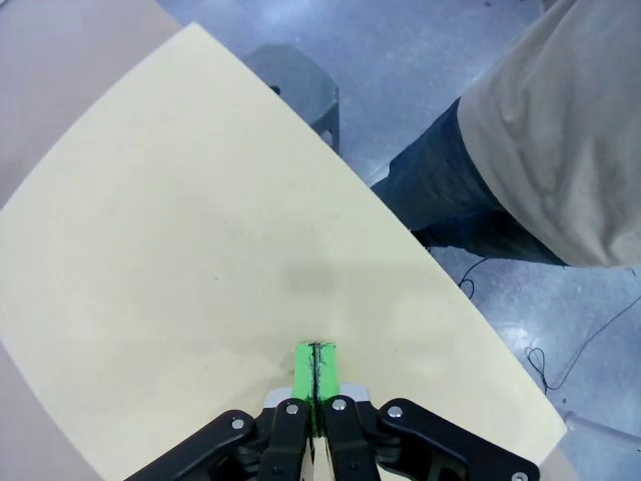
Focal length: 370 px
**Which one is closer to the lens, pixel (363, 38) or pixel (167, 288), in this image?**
pixel (167, 288)

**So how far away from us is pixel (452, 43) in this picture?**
112.2 cm

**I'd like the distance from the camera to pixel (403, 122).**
111.7 cm

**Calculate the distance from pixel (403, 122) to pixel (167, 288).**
112.0 cm

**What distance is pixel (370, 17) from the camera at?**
116.2 cm

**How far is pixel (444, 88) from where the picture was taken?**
111.3 cm

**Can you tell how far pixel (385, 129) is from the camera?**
112.0 cm

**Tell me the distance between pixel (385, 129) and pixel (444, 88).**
27.1 cm

